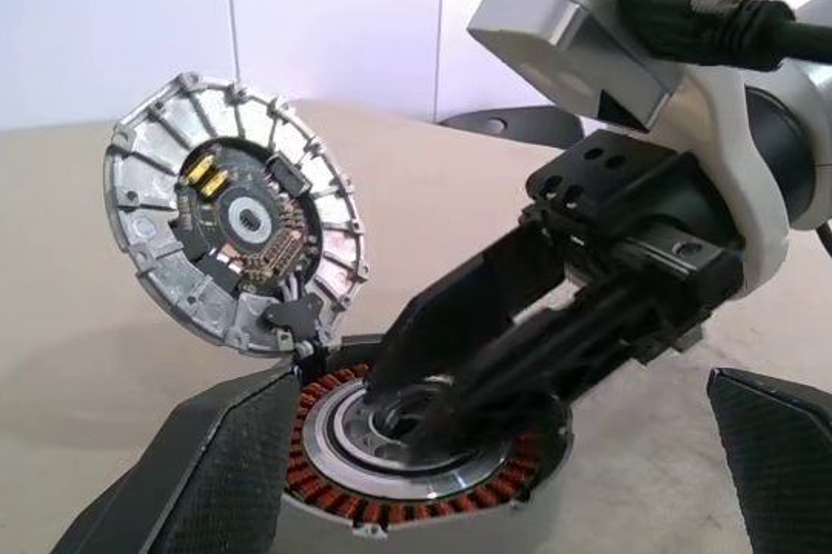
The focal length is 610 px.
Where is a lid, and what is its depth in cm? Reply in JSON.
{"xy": [231, 213], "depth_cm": 17.7}
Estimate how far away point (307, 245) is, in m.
0.196
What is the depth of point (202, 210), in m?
0.170
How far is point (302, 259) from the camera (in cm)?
19.5
